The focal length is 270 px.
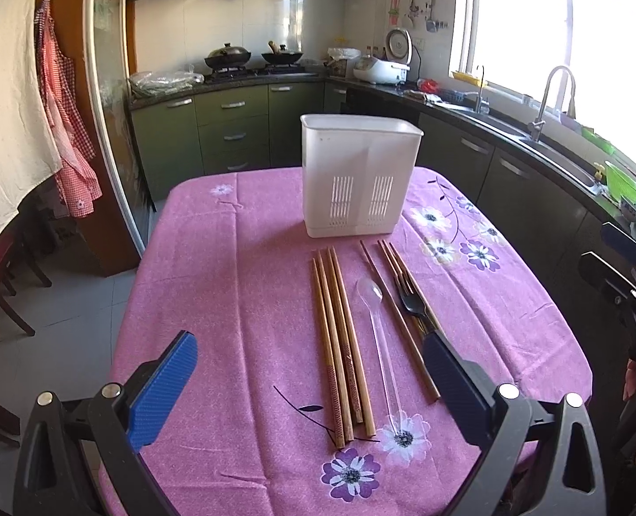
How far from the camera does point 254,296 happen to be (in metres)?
0.30

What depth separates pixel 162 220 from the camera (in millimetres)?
395

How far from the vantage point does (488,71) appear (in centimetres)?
112.2

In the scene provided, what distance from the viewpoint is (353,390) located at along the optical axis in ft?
0.72

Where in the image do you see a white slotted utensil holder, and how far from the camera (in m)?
(360, 175), 0.314 m

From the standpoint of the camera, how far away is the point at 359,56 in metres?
1.39

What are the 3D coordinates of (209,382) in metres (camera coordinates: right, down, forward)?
(-0.099, 0.115, 0.218)

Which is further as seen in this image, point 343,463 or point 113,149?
point 113,149

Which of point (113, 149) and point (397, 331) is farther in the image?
point (113, 149)

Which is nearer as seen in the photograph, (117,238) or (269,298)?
(269,298)

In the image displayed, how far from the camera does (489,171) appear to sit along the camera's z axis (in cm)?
81.4

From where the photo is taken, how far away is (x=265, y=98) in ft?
4.89

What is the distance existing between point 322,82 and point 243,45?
747 mm

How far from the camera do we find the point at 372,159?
0.988ft

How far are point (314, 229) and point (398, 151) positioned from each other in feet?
0.49

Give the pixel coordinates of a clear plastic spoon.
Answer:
(378, 337)

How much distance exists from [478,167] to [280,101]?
50.48 inches

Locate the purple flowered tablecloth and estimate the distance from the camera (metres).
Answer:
(233,304), 0.286 metres

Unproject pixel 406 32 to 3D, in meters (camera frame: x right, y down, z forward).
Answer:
(0.541, -1.336, 1.145)

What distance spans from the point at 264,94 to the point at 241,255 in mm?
1542

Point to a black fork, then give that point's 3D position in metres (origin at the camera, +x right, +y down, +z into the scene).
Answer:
[411, 297], at (0.106, 0.045, 0.297)
